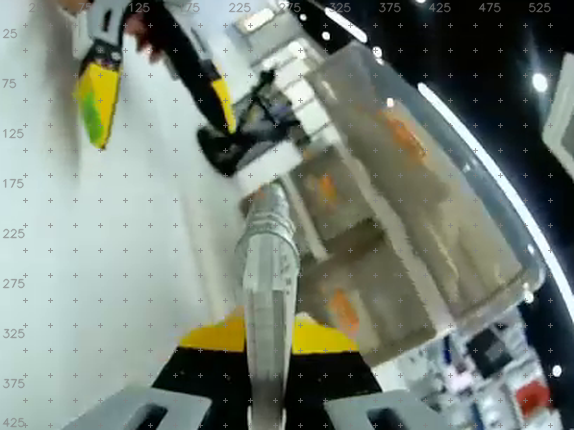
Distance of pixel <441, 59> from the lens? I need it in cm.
~289.2 cm
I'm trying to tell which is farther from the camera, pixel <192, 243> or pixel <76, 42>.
Pixel <192, 243>
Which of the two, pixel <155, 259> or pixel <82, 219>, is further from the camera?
Pixel <155, 259>
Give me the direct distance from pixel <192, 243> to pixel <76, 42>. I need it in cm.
~18.0 cm
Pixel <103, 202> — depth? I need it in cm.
~16.3 cm
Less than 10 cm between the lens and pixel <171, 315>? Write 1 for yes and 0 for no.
0
